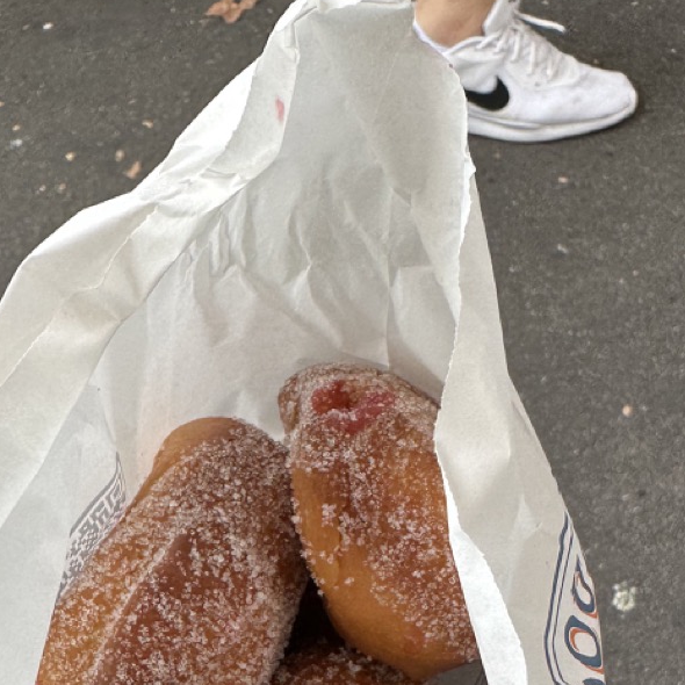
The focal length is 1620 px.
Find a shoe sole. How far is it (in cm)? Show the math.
Pixel: (541, 130)
Edges: (469, 130), (627, 119)
Apparent size = sqrt((627 - 469)**2 + (130 - 119)**2) = 158 px
True size ~ 18.9 cm
Depth = focal length * true size / apparent size = 1620 * 18.9 / 158 = 193.8 cm
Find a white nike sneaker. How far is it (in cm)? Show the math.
Pixel: (533, 80)
Edges: (422, 34), (618, 122)
Apparent size = sqrt((618 - 422)**2 + (122 - 34)**2) = 215 px
True size ~ 25.2 cm
Depth = focal length * true size / apparent size = 1620 * 25.2 / 215 = 189.9 cm
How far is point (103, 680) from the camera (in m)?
0.958
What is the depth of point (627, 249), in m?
1.798
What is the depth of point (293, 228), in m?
1.028
